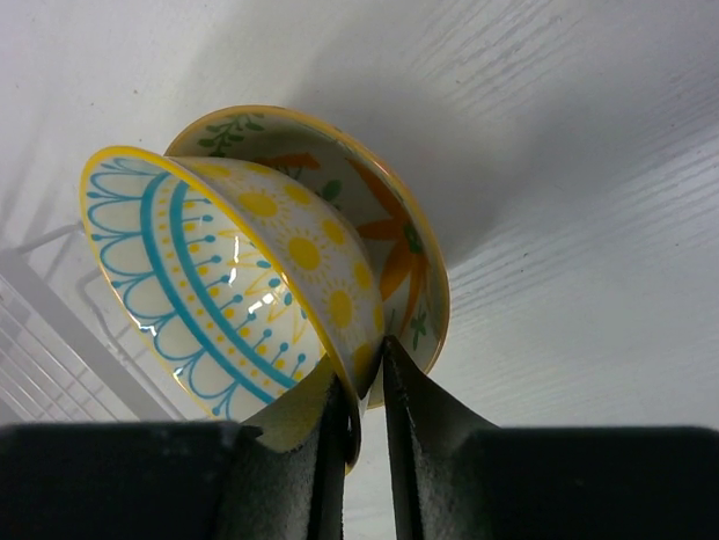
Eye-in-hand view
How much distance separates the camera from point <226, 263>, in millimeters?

roughly 187 millimeters

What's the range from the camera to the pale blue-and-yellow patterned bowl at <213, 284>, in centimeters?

roughly 18.7 centimeters

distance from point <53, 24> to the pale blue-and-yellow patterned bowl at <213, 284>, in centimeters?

roughly 15.6 centimeters

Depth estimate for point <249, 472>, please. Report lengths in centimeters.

roughly 4.0 centimeters

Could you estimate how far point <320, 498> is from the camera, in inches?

roughly 2.5 inches

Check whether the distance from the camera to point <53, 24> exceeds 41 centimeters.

no

